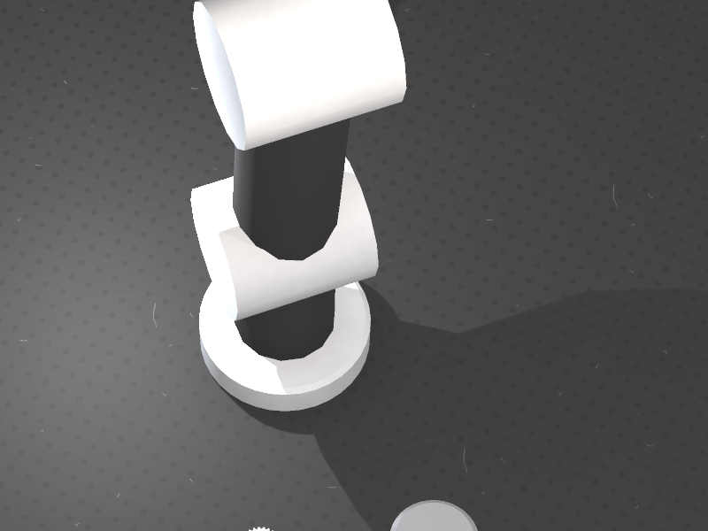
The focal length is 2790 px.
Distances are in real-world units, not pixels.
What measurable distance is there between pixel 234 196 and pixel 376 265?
130 millimetres

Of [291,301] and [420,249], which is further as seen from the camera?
[420,249]

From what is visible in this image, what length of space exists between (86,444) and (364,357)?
23.2 centimetres

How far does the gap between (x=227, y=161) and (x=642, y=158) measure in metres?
0.350

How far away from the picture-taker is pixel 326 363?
2208 mm

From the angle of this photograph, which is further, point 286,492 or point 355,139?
point 355,139

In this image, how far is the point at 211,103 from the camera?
7.804 ft

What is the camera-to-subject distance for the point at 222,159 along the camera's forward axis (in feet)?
7.707

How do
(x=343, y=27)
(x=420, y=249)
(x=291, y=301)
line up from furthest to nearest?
(x=420, y=249) → (x=291, y=301) → (x=343, y=27)

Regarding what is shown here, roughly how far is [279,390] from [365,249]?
0.168m

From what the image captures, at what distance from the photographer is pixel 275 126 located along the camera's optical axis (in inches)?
72.25

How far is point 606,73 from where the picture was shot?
94.56 inches

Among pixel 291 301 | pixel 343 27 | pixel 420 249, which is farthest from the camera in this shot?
pixel 420 249

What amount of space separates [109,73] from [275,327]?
346 millimetres

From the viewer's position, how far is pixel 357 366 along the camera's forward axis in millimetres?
2224

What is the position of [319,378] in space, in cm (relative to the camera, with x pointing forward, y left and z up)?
(220.1, 2.8, -8.9)

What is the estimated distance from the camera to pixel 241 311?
2.087 m

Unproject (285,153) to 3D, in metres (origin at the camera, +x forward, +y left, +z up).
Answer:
(1.917, 0.047, 0.077)

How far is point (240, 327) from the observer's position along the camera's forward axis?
2.206 m

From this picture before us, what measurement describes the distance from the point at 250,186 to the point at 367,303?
27.9cm

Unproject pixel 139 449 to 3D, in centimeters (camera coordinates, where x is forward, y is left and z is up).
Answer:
(220.5, 17.0, -14.5)

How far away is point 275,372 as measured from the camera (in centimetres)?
220.3
